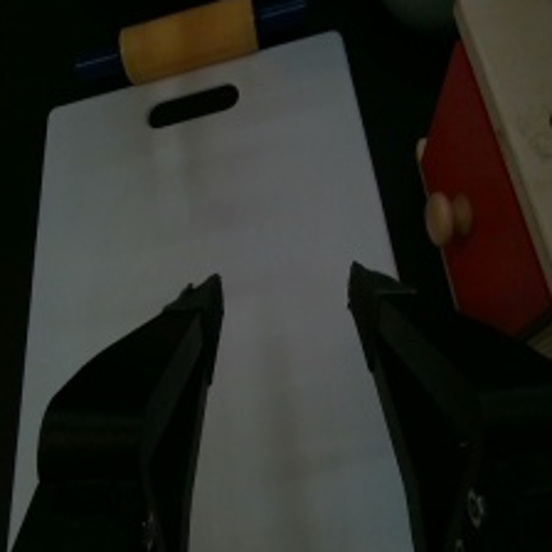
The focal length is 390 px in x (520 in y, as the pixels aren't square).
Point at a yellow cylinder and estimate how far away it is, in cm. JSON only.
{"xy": [220, 30], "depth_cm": 30.8}
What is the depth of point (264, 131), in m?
0.31
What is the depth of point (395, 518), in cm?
21.2
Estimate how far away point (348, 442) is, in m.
0.23
